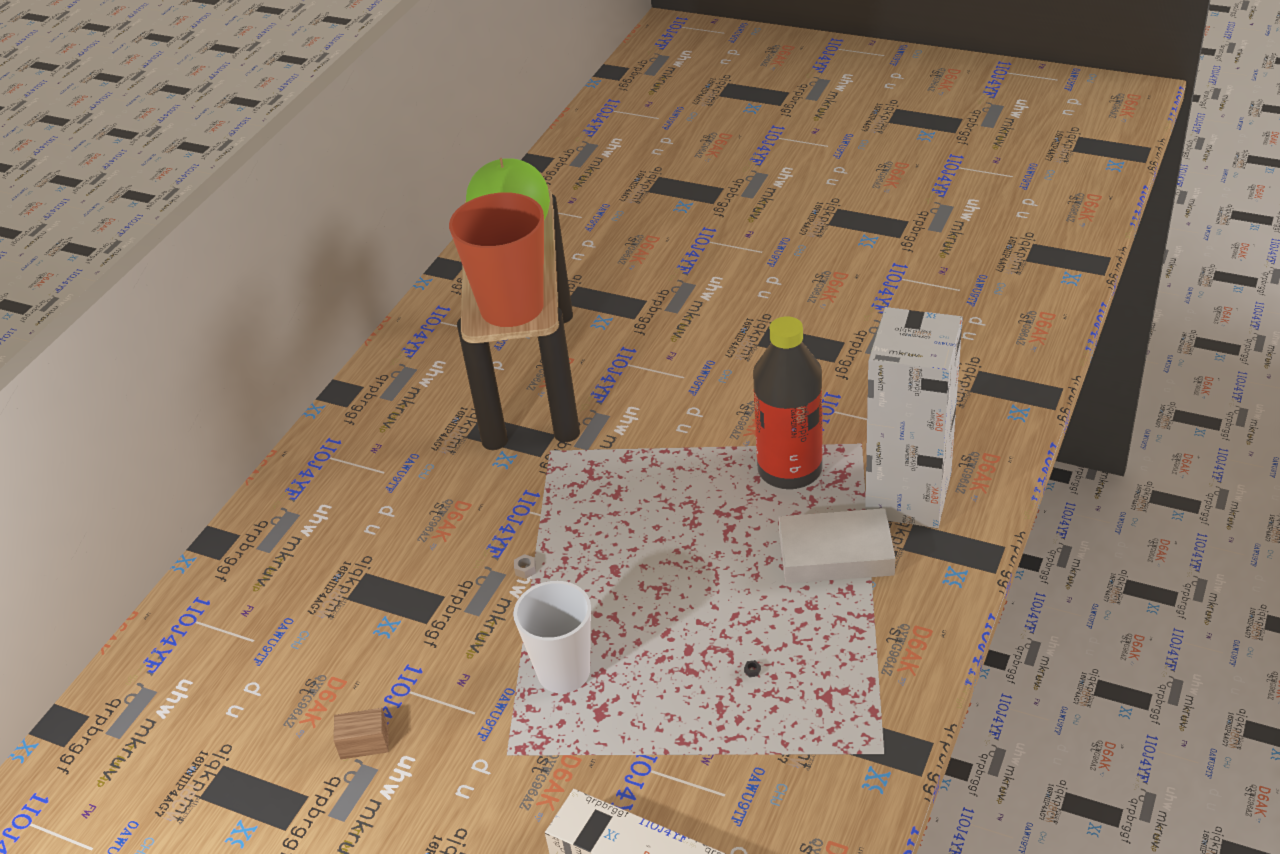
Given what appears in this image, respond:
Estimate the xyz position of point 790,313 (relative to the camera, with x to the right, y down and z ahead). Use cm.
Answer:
(16.6, -12.5, 170.1)

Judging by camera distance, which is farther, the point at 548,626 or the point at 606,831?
the point at 548,626

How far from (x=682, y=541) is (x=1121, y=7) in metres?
0.984

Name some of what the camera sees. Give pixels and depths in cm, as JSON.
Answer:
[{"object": "bottle", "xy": [788, 409], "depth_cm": 143.1}, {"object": "box", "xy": [912, 414], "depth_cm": 136.0}]

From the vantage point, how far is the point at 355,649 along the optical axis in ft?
4.593

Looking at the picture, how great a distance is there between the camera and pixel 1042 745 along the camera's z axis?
2.100 meters

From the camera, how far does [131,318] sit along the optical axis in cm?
136.4

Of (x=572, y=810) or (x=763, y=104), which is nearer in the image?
(x=572, y=810)

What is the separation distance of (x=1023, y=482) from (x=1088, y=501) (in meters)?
1.001

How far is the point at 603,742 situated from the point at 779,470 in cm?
33.4

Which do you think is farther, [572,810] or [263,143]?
[263,143]

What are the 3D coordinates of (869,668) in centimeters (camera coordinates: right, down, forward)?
(19.8, 20.9, 133.5)

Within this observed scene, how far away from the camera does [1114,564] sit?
232.5 centimetres

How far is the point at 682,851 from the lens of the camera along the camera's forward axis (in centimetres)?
117.7

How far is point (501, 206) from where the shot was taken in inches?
57.57

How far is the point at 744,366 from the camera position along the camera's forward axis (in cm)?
164.2

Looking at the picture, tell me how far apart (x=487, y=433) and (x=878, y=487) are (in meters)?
0.400

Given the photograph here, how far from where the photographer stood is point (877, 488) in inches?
56.50
